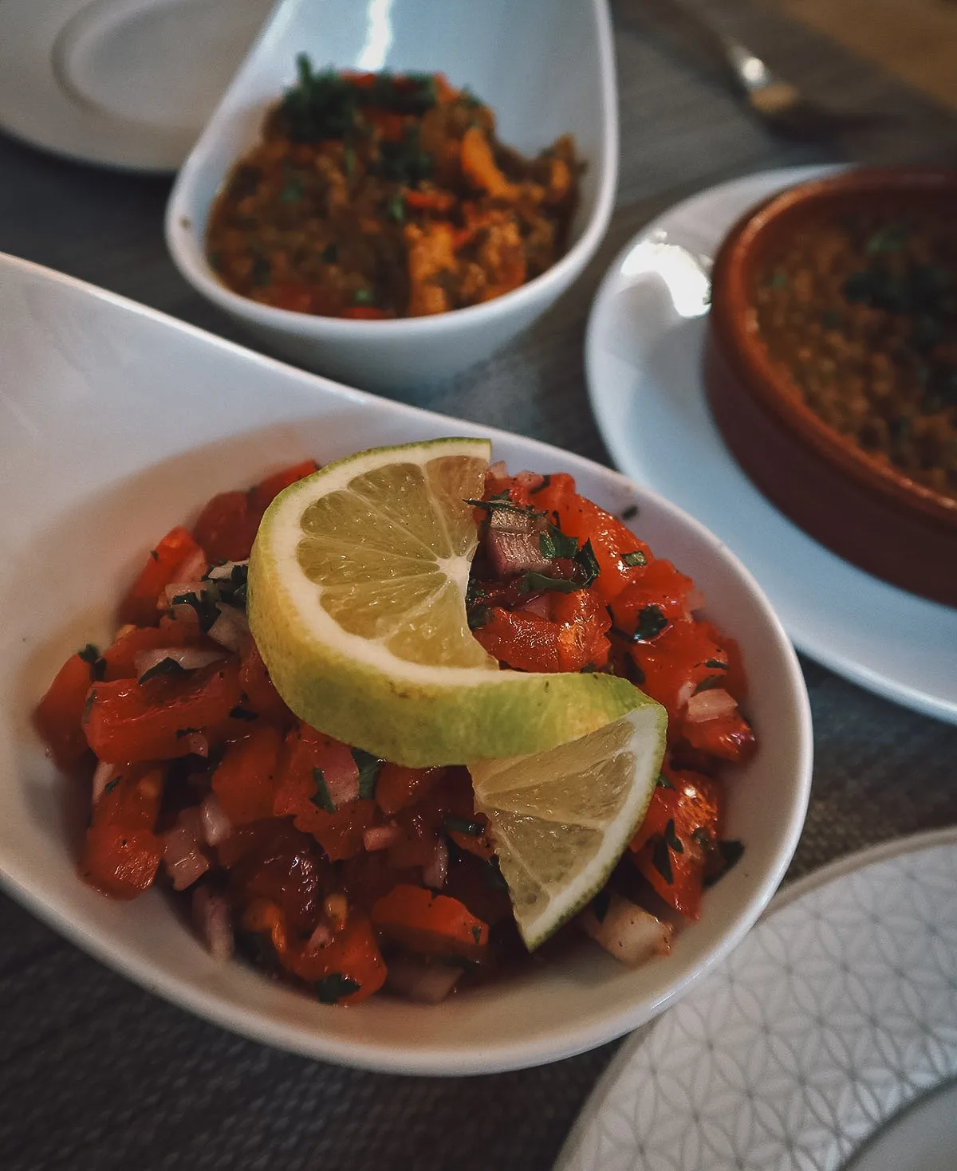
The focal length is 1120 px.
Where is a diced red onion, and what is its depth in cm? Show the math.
Pixel: (628, 931)
Edge pixels: (581, 915), (670, 946)
Size in pixels = sqrt((670 - 581)^2 + (946 - 915)^2) = 94 px
Actual size ≈ 1.5 cm
Distance = focal length * actual size / size in pixels = 1120 * 1.5 / 94 = 17.9 cm
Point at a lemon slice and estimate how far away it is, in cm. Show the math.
Pixel: (402, 614)
Edge pixels: (289, 489), (521, 752)
Size in pixels = sqrt((521 - 289)^2 + (752 - 489)^2) = 351 px
Actual size ≈ 5.3 cm
Distance = focal length * actual size / size in pixels = 1120 * 5.3 / 351 = 16.9 cm
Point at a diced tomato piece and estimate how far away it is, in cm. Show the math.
Pixel: (157, 713)
Edge pixels: (85, 733), (239, 689)
Size in pixels = sqrt((239 - 85)^2 + (733 - 689)^2) = 160 px
Actual size ≈ 2.6 cm
Distance = focal length * actual size / size in pixels = 1120 * 2.6 / 160 = 18.2 cm
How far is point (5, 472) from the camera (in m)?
0.194
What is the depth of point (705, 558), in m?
0.216
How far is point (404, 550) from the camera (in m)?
0.183
